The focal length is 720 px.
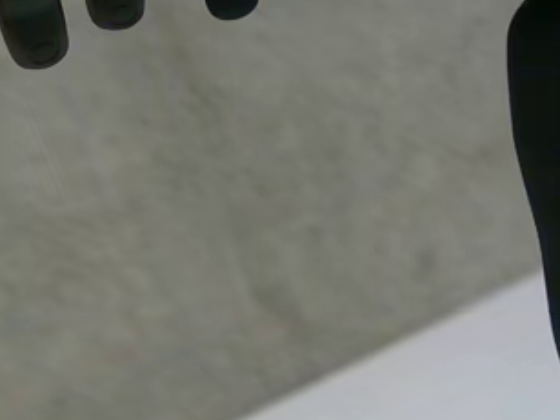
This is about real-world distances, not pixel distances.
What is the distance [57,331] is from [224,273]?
0.172 m

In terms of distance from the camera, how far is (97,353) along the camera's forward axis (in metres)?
0.671

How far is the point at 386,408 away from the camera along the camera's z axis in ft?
2.131

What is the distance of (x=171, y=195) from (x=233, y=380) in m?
0.199

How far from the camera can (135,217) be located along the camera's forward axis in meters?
0.683

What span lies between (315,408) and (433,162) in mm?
302

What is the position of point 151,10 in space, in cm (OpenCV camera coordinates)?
(-12.0, -18.6, 68.7)

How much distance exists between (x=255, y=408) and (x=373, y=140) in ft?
1.014

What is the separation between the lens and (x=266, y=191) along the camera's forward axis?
732 millimetres

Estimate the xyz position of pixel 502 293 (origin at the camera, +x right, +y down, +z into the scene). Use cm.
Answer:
(25.8, 9.8, 82.8)

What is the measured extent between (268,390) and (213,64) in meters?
0.333

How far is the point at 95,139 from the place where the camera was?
66.9cm

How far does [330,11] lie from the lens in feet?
2.471

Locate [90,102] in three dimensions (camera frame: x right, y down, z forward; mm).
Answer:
(-175, -98, 667)

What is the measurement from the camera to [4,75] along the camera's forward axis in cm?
63.9

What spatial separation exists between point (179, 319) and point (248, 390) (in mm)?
107

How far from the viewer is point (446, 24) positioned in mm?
803

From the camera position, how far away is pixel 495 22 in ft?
2.706
